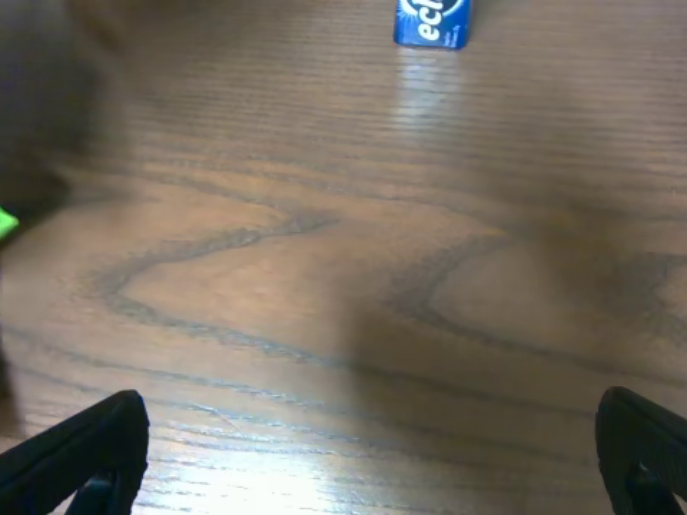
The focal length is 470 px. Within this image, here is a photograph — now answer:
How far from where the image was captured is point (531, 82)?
0.230 m

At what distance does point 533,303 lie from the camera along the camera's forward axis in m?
0.193

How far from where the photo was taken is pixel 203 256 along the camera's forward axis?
8.54 inches

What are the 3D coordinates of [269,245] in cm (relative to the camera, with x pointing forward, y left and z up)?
(21.5, 3.4, 0.6)

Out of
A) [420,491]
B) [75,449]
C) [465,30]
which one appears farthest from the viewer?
[465,30]

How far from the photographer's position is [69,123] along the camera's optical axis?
250mm

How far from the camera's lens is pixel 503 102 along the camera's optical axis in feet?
0.749

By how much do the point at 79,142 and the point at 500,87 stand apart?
218mm

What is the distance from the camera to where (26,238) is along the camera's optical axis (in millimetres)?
230

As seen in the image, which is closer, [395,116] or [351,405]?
[351,405]

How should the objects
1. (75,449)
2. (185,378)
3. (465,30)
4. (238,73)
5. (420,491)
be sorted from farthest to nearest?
(238,73)
(465,30)
(185,378)
(420,491)
(75,449)

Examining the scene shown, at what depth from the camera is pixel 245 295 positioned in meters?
0.209

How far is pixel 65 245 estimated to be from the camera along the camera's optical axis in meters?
0.227

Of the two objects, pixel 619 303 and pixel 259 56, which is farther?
pixel 259 56

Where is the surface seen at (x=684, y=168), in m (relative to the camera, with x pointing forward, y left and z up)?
(0.207, -0.159, 0.042)

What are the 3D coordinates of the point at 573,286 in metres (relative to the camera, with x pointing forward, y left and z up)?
(0.194, -0.099, -0.013)

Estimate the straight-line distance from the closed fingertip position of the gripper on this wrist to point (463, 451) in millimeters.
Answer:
102

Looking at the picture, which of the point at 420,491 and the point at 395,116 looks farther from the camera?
the point at 395,116

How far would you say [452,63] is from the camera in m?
0.239

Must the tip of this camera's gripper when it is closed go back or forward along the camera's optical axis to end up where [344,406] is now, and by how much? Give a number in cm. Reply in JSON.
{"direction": "forward", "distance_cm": 9.4}

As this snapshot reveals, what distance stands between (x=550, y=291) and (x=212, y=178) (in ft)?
0.542

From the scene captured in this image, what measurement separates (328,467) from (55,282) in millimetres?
151

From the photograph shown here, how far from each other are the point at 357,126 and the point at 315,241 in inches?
2.51

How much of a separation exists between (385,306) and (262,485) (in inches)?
3.38

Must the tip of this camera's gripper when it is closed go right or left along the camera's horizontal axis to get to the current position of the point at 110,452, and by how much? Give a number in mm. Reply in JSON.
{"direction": "left", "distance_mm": 47}

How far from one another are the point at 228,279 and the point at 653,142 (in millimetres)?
210

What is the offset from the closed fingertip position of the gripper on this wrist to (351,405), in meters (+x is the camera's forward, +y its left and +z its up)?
(0.093, 0.001, -0.026)
